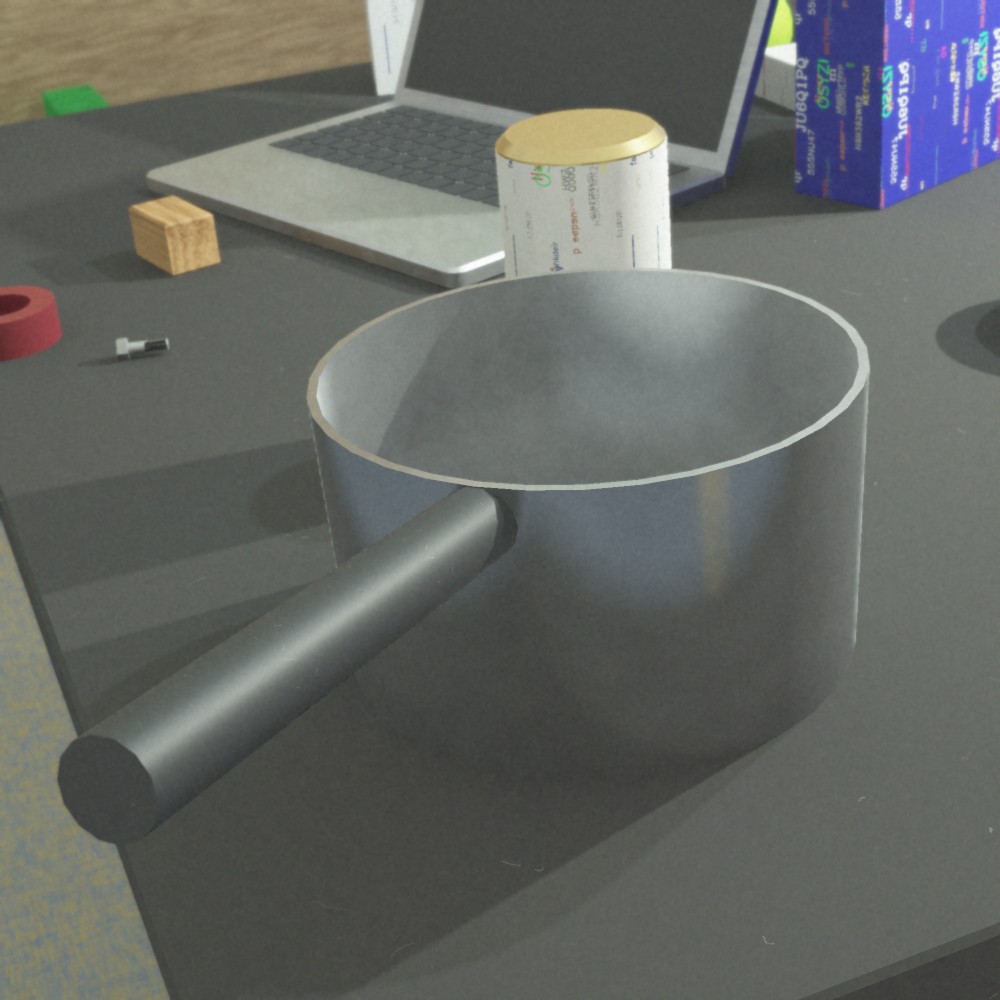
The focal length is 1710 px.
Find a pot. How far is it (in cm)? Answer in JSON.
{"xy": [573, 575], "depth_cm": 46.0}
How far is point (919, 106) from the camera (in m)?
0.918
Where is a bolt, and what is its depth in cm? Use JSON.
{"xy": [138, 347], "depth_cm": 81.2}
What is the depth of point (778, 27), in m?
1.169
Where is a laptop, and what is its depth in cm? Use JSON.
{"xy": [454, 110], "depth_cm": 113.0}
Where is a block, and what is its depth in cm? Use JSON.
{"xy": [174, 235], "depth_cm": 90.8}
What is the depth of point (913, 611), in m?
0.559
